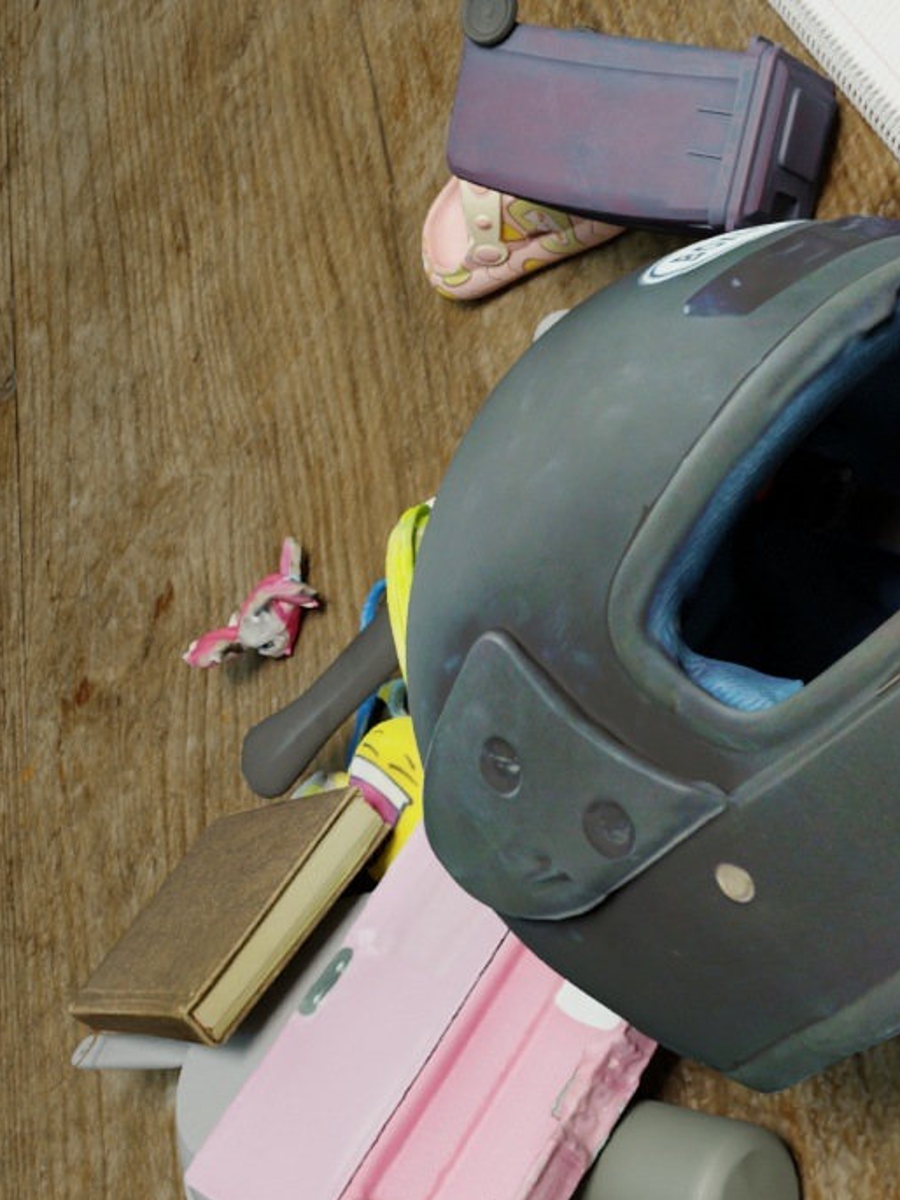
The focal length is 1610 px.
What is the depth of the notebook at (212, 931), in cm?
86.3
